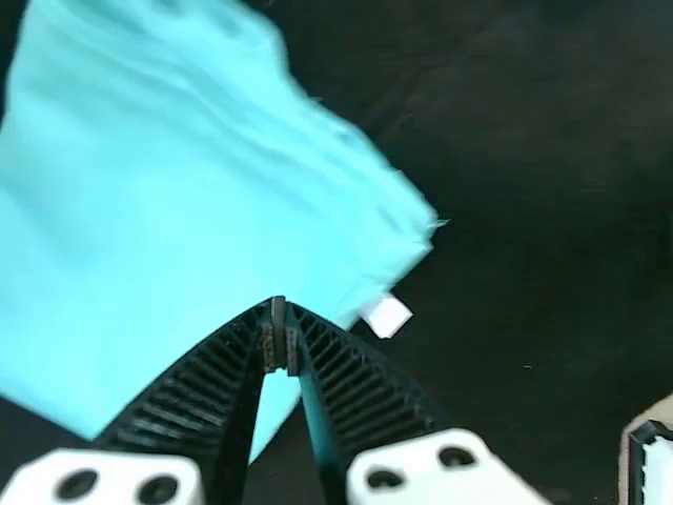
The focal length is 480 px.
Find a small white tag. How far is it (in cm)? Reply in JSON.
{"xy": [387, 315], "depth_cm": 19.3}
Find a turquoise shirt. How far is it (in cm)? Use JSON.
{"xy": [179, 179], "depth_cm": 18.6}
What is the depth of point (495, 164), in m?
0.177
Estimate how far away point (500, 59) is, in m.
0.168
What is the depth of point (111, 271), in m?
0.198
